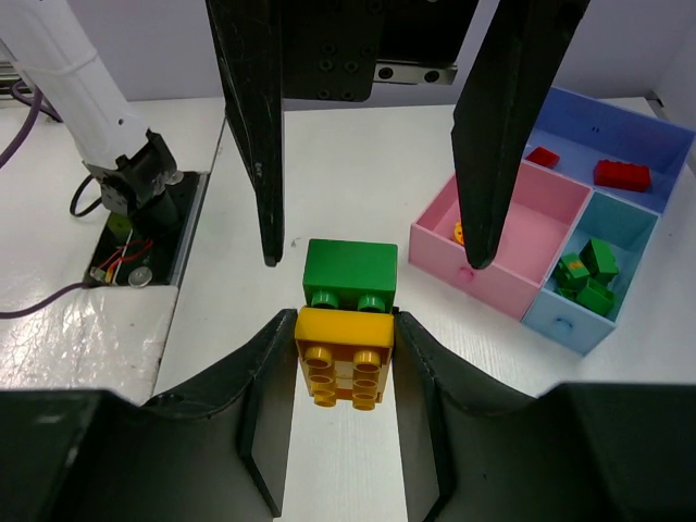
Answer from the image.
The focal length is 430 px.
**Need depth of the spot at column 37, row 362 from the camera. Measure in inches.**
19.0 inches

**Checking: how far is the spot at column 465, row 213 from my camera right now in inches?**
6.4 inches

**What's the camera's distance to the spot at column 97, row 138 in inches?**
16.8 inches

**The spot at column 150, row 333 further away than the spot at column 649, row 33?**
No

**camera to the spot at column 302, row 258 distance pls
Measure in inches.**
21.6 inches

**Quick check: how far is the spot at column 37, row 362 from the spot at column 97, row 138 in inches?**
10.5 inches

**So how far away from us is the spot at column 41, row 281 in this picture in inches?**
21.6 inches

